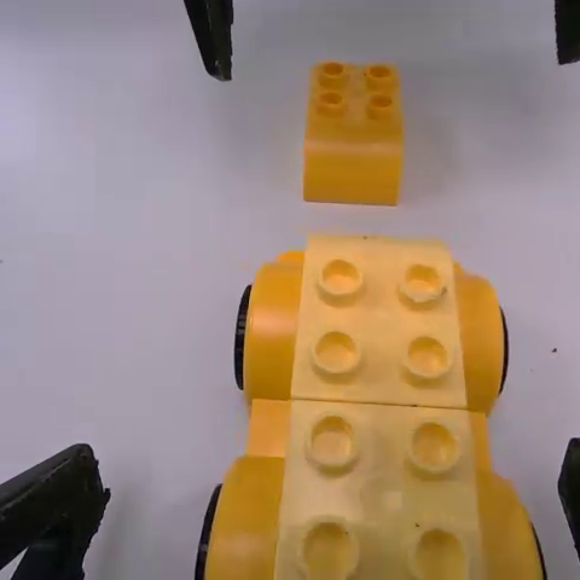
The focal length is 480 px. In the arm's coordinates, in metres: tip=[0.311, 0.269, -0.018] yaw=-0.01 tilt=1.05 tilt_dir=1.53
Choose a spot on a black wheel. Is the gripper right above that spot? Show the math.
Black wheel: at (247, 293)
Going straight down, the gripper lands at: (331, 469)
Offset right in the image ≈ -0.019 m
Offset up in the image ≈ 0.037 m
Image right, in the arm's axes = (cos(yaw), sin(yaw)) = (cos(-0.01), sin(-0.01)) = (1.000, -0.010)
Image up, in the arm's axes = (-sin(yaw), cos(yaw)) = (0.010, 1.000)
Move = offset right × image right + offset up × image up = -0.019 × (1.000, -0.010) + 0.037 × (0.010, 1.000) = (-0.019, 0.037) m
New position = tip + move = (0.311, 0.269) + (-0.019, 0.037) = (0.292, 0.306) m
Distance to move = √((-0.019)² + 0.037²) = 0.042 m
Lined up (within 0.02 m)? 0.042 ≥ 0.02, so no
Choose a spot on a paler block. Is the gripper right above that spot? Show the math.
Paler block: at (378, 329)
Going straight down, the gripper lands at: (331, 469)
Offset right in the image ≈ 0.008 m
Offset up in the image ≈ 0.021 m
Image right, in the arm's axes = (cos(yaw), sin(yaw)) = (cos(-0.01), sin(-0.01)) = (1.000, -0.010)
Image up, in the arm's axes = (-sin(yaw), cos(yaw)) = (0.010, 1.000)
Move = offset right × image right + offset up × image up = 0.008 × (1.000, -0.010) + 0.021 × (0.010, 1.000) = (0.008, 0.021) m
New position = tip + move = (0.311, 0.269) + (0.008, 0.021) = (0.319, 0.290) m
Distance to move = √(0.008² + 0.021²) = 0.022 m
Lined up (within 0.02 m)? 0.022 ≥ 0.02, so no
